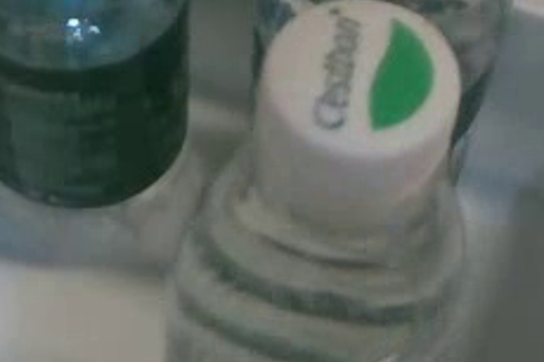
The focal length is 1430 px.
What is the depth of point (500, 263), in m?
0.433
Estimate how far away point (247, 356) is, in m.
0.270
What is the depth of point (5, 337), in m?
0.415
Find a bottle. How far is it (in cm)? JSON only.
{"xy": [318, 270], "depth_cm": 25.1}
